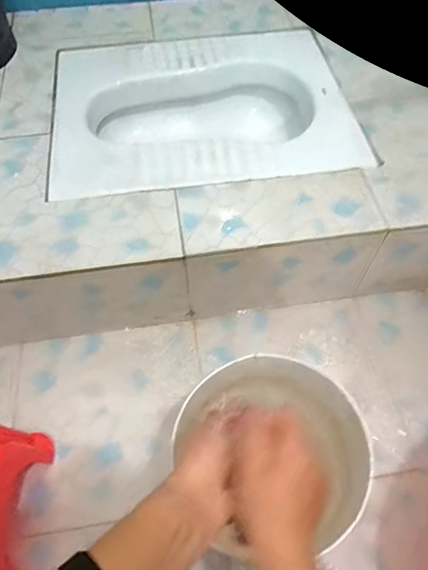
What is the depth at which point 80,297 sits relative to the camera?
634 millimetres

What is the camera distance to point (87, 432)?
636 mm

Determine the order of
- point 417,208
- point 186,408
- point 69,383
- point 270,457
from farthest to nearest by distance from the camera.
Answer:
point 69,383
point 417,208
point 186,408
point 270,457

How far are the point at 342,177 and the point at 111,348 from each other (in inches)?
18.62

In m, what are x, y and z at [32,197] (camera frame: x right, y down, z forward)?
(-0.279, -0.135, 0.635)

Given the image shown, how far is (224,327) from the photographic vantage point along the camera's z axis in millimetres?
717

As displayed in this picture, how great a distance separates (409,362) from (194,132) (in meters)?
0.615

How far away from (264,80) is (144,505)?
0.809 metres

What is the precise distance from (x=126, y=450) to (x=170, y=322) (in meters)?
0.220

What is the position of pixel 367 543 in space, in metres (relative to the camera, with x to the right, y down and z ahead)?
(0.200, 0.339, 0.542)

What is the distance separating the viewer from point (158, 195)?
0.627m

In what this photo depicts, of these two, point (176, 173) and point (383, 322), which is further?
point (383, 322)

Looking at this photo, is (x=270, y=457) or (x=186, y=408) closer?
(x=270, y=457)

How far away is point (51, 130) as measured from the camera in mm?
711

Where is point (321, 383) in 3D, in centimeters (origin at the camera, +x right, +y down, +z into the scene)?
(12.5, 11.5, 48.0)

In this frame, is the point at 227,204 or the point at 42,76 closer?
the point at 227,204

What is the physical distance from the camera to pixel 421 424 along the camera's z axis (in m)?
0.644

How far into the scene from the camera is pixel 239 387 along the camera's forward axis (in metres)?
0.490

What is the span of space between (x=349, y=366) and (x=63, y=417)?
1.543 ft

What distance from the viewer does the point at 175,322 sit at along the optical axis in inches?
28.80

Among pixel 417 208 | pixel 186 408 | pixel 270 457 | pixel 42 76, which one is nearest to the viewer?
pixel 270 457

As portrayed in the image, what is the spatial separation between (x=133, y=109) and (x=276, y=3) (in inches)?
16.93

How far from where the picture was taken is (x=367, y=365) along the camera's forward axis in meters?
0.699
